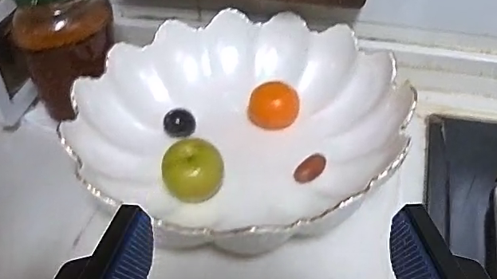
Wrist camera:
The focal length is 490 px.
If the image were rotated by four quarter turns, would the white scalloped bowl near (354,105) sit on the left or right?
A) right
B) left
A
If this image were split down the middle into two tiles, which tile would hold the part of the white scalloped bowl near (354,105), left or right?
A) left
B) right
B
